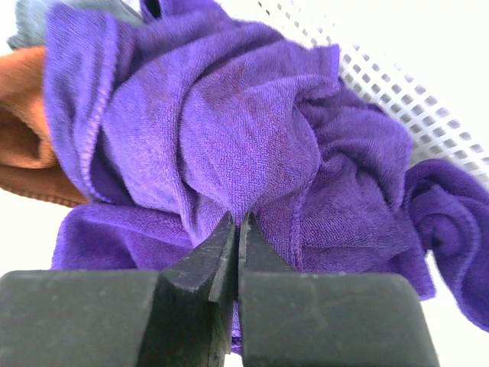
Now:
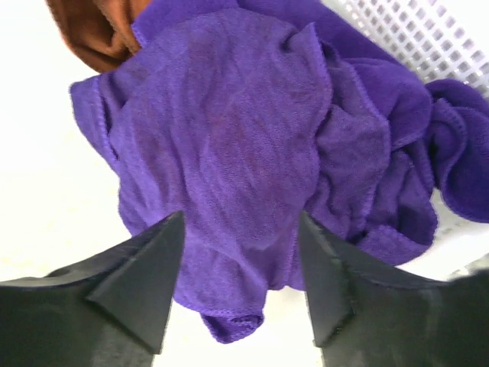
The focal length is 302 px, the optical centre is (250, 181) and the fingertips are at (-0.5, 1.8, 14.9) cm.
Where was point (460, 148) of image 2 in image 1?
[472, 247]
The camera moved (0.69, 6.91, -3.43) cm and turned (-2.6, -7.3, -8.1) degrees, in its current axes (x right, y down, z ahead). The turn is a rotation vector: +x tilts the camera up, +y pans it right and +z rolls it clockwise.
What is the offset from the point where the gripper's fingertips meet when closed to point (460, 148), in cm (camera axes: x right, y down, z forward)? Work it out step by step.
In image 1: (472, 247)
Lens distortion: small
With the camera's turn undone = (472, 247) rotated by (2.6, 7.3, 8.1) degrees = (522, 276)
Disparity in y = 276 - 148 = 128 px
Pixels from centre = 276 - 181 = 95 px
Depth = (focal length * move down - pixels from centre * move ahead) / disparity = (302 * 6.91 - 95 * (-3.43)) / 128 = (2086.82 - (-325.85)) / 128 = 2412.67 / 128 = 18.8 cm
Right of the camera: about 13.2 cm
Down from the camera: about -2.1 cm
From the fingertips = (right, down, depth) - fingertips = (13.2, -2.1, 18.8) - (-0.5, 1.8, 14.9) = (13.7, -3.9, 3.9) cm
Would the fingertips close on that exact spot? no
